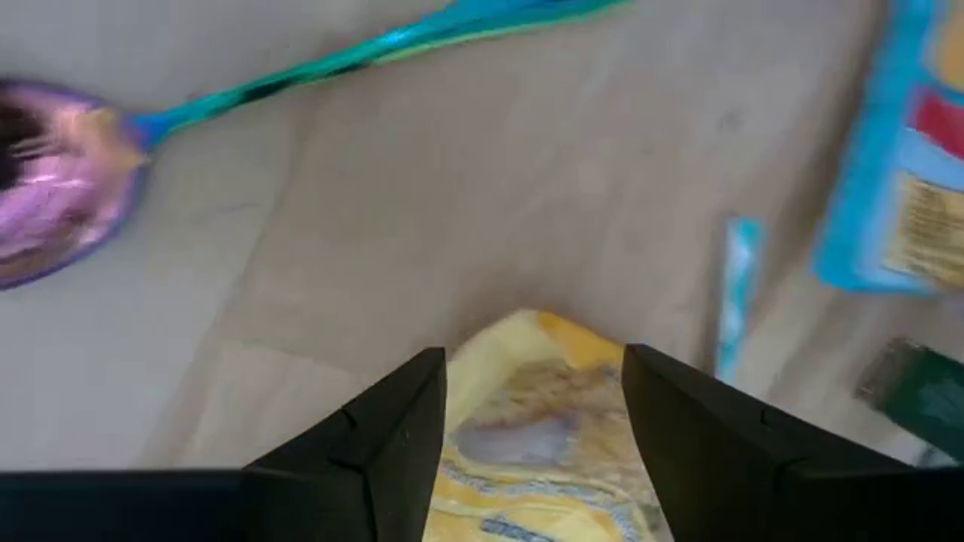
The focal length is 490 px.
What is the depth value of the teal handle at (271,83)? 12.2 cm
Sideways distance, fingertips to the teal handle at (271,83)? left 6.4 cm
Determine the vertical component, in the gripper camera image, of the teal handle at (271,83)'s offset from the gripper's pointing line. up 5.9 cm
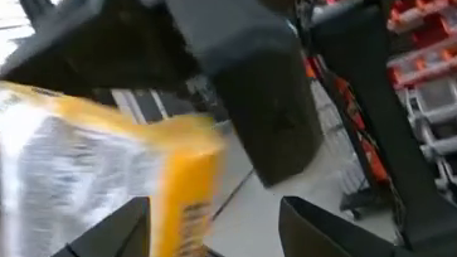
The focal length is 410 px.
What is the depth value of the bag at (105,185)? 13.1 cm
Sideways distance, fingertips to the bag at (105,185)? left 3.3 cm
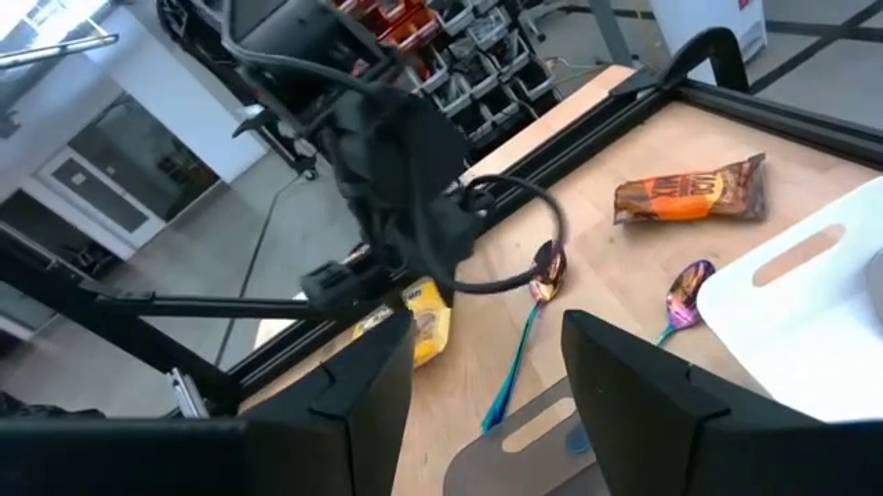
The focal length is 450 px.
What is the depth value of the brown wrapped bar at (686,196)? 39.4 cm
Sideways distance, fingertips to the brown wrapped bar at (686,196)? right 20.5 cm
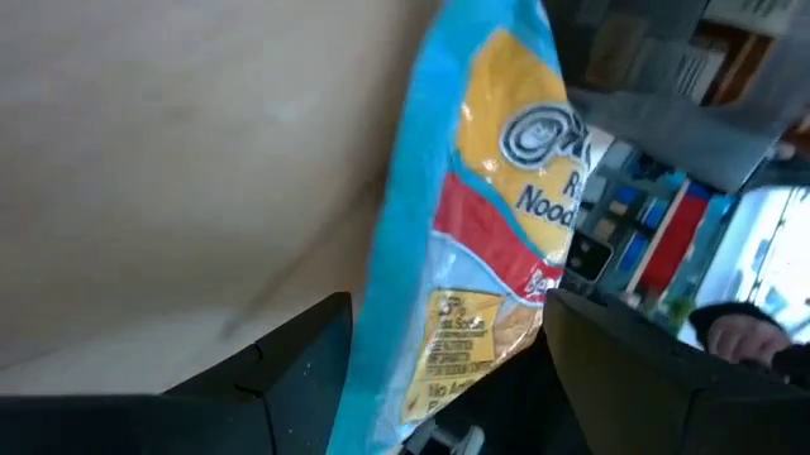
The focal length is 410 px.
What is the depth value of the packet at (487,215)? 11.8 cm
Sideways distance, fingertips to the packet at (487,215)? right 1.3 cm
